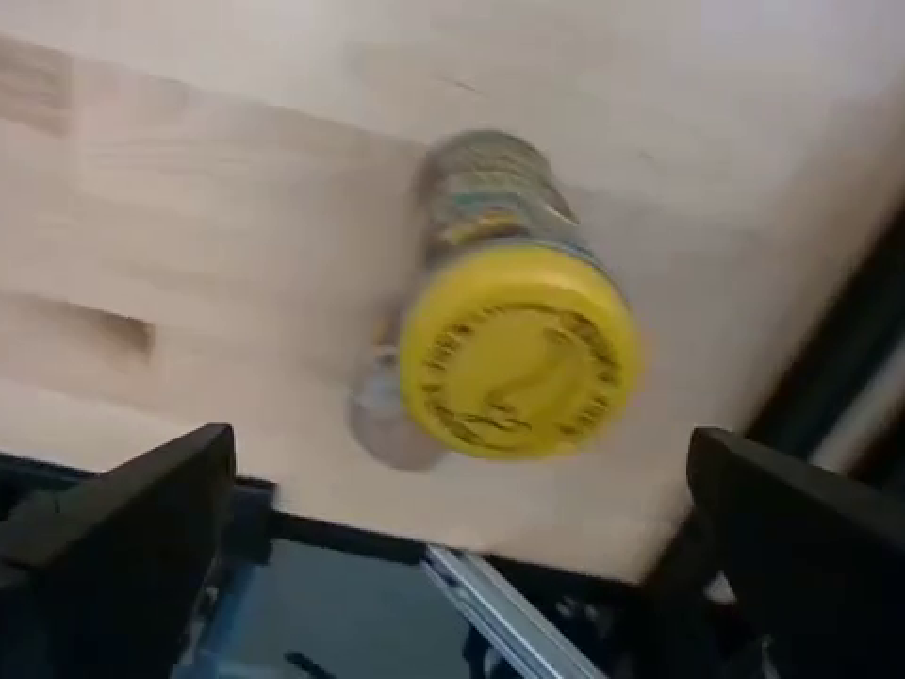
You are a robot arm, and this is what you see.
The straight-line distance between the gripper tips and the gold-yellow lid at column 510, row 359 is 20 millimetres.
